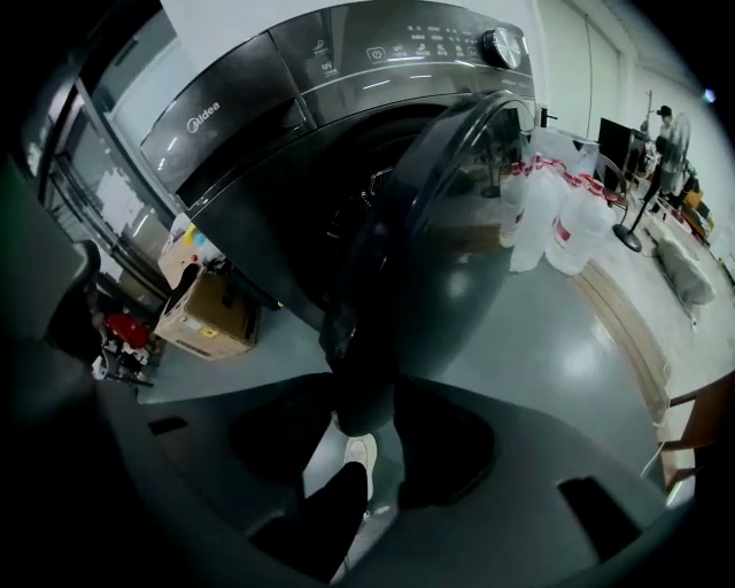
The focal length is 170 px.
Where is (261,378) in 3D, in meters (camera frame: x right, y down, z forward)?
(-0.600, 0.480, 0.818)

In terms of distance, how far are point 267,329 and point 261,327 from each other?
60 mm

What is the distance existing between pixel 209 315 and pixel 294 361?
0.510m

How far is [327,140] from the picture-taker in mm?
154

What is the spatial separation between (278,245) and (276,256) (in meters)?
0.023

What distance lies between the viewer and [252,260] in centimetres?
24.4

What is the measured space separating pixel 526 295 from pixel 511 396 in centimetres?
45.8

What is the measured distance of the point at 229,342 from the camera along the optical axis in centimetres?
83.1

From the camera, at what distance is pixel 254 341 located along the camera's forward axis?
951mm

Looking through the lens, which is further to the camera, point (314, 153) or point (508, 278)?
point (508, 278)

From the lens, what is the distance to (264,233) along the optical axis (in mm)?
218

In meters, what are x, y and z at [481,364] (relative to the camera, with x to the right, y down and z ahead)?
(0.433, 0.277, 0.568)

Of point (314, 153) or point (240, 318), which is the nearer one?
point (314, 153)

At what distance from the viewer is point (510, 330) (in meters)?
0.596

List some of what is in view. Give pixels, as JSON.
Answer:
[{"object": "washer", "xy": [346, 105]}, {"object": "door", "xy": [459, 231]}, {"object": "white shoe", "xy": [358, 451]}]

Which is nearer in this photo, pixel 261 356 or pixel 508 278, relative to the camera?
pixel 508 278

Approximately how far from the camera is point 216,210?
169 mm

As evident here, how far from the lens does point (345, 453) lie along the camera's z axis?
51.3 cm
